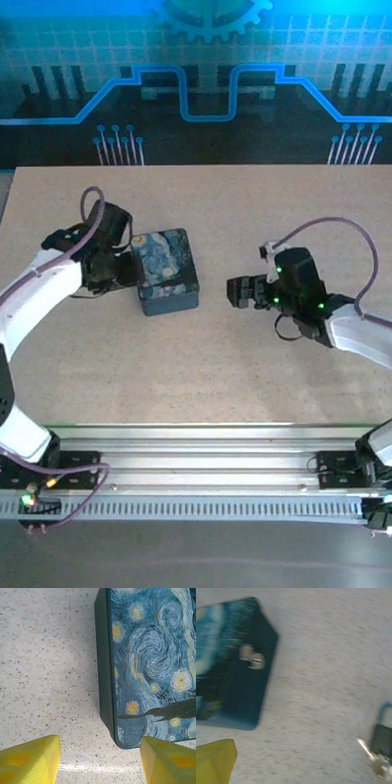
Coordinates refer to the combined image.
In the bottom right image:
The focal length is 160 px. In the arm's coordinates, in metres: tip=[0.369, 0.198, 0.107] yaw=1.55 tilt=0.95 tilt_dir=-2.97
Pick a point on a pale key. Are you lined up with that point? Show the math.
Pale key: pixel (381, 767)
Spot straight below the gripper: (337, 756)
Error right in the picture ≈ 0.044 m
Error up in the picture ≈ -0.011 m
Picture right, in the arm's axes = (cos(yaw), sin(yaw)) = (cos(1.55), sin(1.55)) = (0.021, 1.000)
Picture up, in the arm's axes = (-sin(yaw), cos(yaw)) = (-1.000, 0.021)
Move = error right × picture right + error up × picture up = 0.044 × (0.021, 1.000) + (-0.011) × (-1.000, 0.021) = (0.012, 0.044) m
New position = tip + move = (0.369, 0.198) + (0.012, 0.044) = (0.381, 0.242) m
Distance to move = √(0.012² + 0.044²) = 0.046 m
Lined up (within 0.02 m)? 0.046 ≥ 0.02, so no
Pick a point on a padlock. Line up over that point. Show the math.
Padlock: pixel (386, 736)
Spot straight below the gripper: (337, 756)
Error right in the picture ≈ 0.053 m
Error up in the picture ≈ 0.017 m
Picture right, in the arm's axes = (cos(yaw), sin(yaw)) = (cos(1.55), sin(1.55)) = (0.021, 1.000)
Picture up, in the arm's axes = (-sin(yaw), cos(yaw)) = (-1.000, 0.021)
Move = error right × picture right + error up × picture up = 0.053 × (0.021, 1.000) + 0.017 × (-1.000, 0.021) = (-0.016, 0.053) m
New position = tip + move = (0.369, 0.198) + (-0.016, 0.053) = (0.353, 0.251) m
Distance to move = √((-0.016)² + 0.053²) = 0.055 m
Lined up to begin with (within 0.02 m)? 0.055 ≥ 0.02, so no
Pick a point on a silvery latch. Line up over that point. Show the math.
Silvery latch: pixel (250, 657)
Spot straight below the gripper: (337, 756)
Error right in the picture ≈ -0.092 m
Error up in the picture ≈ 0.114 m
Picture right, in the arm's axes = (cos(yaw), sin(yaw)) = (cos(1.55), sin(1.55)) = (0.021, 1.000)
Picture up, in the arm's axes = (-sin(yaw), cos(yaw)) = (-1.000, 0.021)
Move = error right × picture right + error up × picture up = -0.092 × (0.021, 1.000) + 0.114 × (-1.000, 0.021) = (-0.116, -0.090) m
New position = tip + move = (0.369, 0.198) + (-0.116, -0.090) = (0.253, 0.108) m
Distance to move = √((-0.116)² + (-0.090)²) = 0.147 m
Lined up to begin with (within 0.02 m)? 0.147 ≥ 0.02, so no
